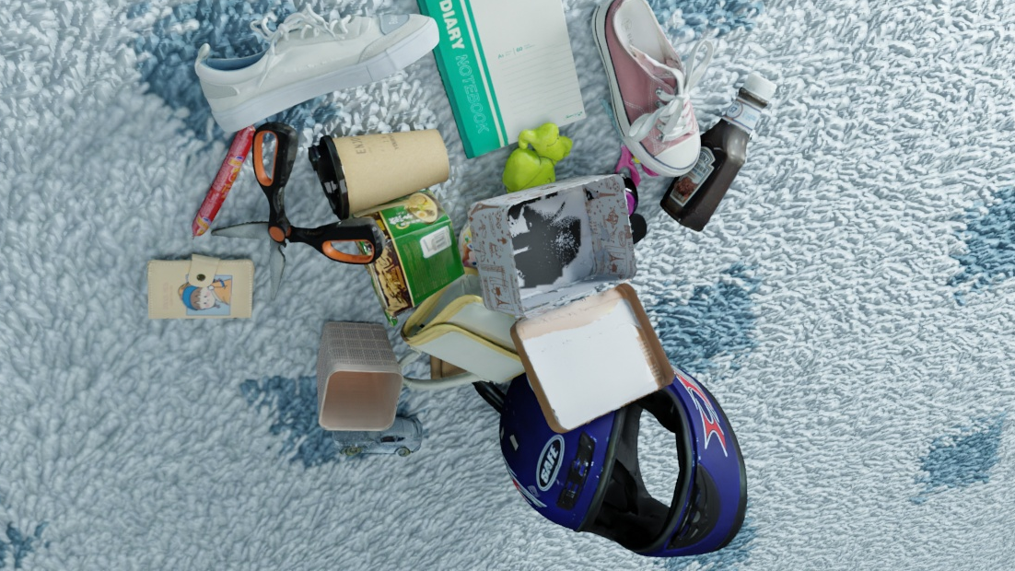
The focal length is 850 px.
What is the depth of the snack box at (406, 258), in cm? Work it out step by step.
Edges: (381, 205), (421, 303)
Actual span parallel to the image plane ≈ 11.9 cm
Span in pixels = √((421 - 381)² + (303 - 205)²) = 106 px
Depth = focal length × actual span / span in pixels = 850 × 11.9 / 106 = 95.4 cm
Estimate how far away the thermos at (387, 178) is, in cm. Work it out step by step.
Edges: (321, 183), (441, 136)
Actual span parallel to the image plane ≈ 13.9 cm
Span in pixels = √((441 - 321)² + (183 - 136)²) = 129 px
Depth = focal length × actual span / span in pixels = 850 × 13.9 / 129 = 91.6 cm
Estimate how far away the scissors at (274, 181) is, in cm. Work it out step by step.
Edges: (257, 128), (373, 263)
Actual span parallel to the image plane ≈ 18.7 cm
Span in pixels = √((373 - 257)² + (263 - 128)²) = 178 px
Depth = focal length × actual span / span in pixels = 850 × 18.7 / 178 = 89.3 cm
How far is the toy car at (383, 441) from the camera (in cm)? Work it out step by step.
Edges: (332, 435), (422, 435)
Actual span parallel to the image plane ≈ 12.0 cm
Span in pixels = 422 - 332 = 90 px
Depth = focal length × actual span / span in pixels = 850 × 12.0 / 90 = 113.3 cm
